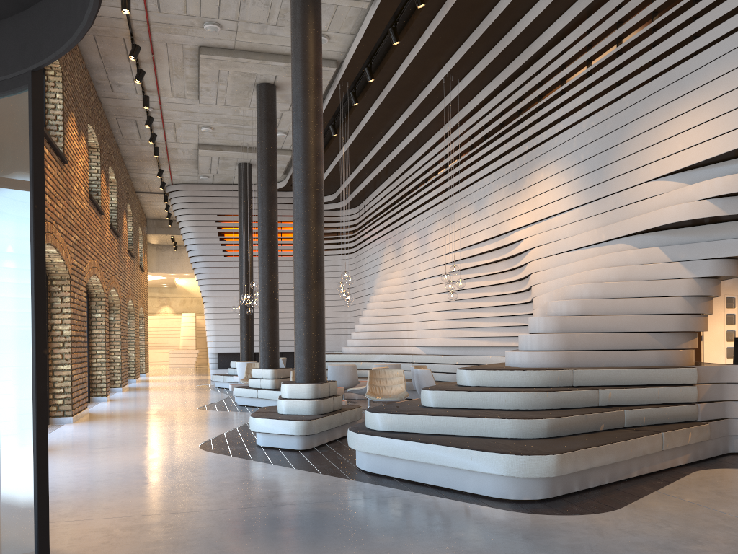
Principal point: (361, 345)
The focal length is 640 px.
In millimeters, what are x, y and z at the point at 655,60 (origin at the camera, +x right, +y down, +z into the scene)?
(3125, -3034, 6757)

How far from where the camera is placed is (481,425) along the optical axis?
17.5ft

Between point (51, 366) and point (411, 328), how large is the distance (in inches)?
297

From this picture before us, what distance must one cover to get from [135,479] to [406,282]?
9.86 meters

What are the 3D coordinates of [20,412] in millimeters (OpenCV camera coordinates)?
(-1624, 316, 3026)

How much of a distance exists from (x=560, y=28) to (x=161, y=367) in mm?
28030

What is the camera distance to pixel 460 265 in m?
11.8

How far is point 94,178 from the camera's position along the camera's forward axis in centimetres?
1288

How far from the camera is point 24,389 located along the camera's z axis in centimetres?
301

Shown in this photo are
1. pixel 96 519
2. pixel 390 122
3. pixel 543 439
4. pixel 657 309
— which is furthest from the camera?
pixel 390 122

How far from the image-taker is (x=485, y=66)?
979 cm

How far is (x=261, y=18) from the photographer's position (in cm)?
970

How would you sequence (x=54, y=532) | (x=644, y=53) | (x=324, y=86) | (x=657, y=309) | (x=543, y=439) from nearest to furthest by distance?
(x=54, y=532) < (x=543, y=439) < (x=657, y=309) < (x=644, y=53) < (x=324, y=86)

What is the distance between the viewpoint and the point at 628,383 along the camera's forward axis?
615 cm

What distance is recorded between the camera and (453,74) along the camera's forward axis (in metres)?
10.5

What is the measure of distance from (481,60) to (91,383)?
32.0 feet

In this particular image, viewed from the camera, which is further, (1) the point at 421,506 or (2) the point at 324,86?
(2) the point at 324,86

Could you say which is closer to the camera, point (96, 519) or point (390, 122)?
point (96, 519)

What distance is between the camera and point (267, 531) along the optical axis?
3.99 metres

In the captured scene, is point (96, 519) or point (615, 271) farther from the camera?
point (615, 271)

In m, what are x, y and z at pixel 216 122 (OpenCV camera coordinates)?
(-3.26, -5.00, 14.27)

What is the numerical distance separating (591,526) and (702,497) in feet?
4.24

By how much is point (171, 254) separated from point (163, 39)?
22.4 m
